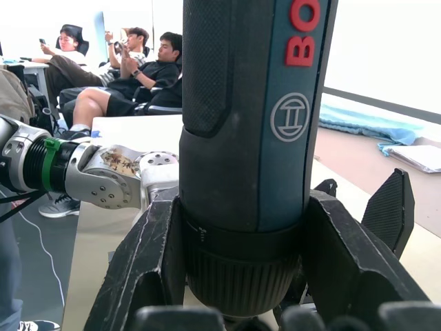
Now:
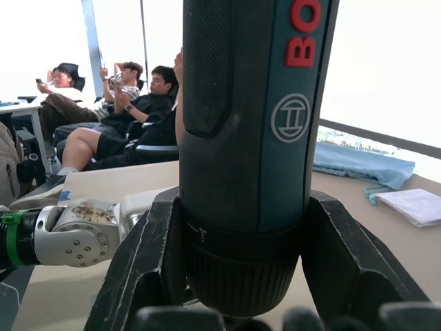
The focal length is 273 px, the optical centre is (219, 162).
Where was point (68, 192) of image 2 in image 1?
[98, 131]
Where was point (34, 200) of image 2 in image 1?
hidden
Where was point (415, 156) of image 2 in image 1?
[423, 122]
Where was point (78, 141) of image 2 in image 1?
[89, 99]
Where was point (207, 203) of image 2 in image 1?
on the gripper
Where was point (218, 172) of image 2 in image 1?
on the gripper
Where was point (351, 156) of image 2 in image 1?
[363, 118]
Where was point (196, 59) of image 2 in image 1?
on the gripper
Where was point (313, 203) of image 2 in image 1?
on the gripper
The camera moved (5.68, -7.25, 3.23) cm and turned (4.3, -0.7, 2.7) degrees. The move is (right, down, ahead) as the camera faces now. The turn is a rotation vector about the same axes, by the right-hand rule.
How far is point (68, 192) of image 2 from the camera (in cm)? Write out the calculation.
In image 1: (98, 131)
Lens distortion: small
Without the rotation = (98, 131) rotated by (-4.3, 0.7, -2.7) degrees = (102, 157)
Parallax in y = 157 - 192 = -35 px
Pixels from centre = 157 - 162 = -5 px
Depth = (focal length × move down - pixels from centre × move ahead) / parallax = (273 × (-7.25) - (-5) × 3.23) / (-35) = (-1979.25 - (-16.15)) / (-35) = -1963.1 / (-35) = 56.1 cm
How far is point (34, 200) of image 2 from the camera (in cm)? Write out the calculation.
In image 1: hidden, so can't triangulate
Depth by eye ≈ 106.3 cm
